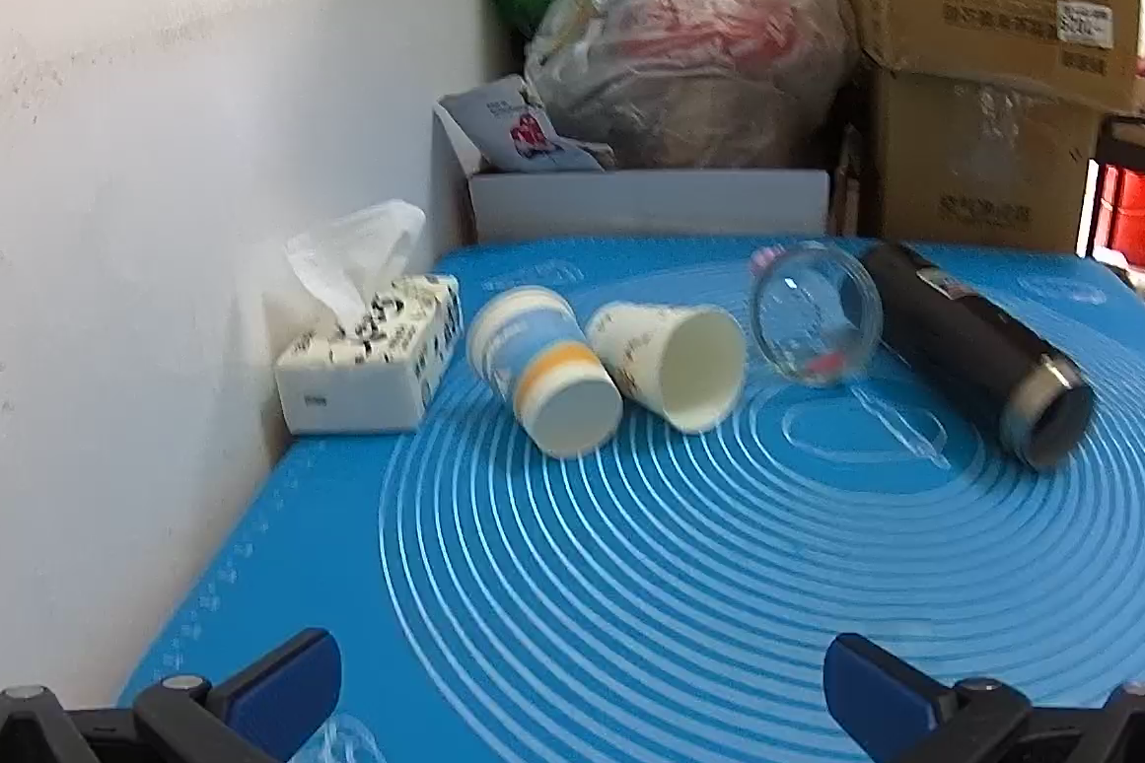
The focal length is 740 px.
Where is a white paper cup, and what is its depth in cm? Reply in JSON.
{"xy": [673, 361], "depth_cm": 39.4}
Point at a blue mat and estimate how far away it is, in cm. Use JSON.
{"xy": [682, 588], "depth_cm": 31.8}
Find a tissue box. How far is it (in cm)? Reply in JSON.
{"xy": [372, 356], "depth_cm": 41.5}
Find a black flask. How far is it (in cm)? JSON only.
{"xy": [978, 346], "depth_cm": 36.9}
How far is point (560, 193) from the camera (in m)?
0.706
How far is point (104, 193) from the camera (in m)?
0.282
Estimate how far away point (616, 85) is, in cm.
69.1
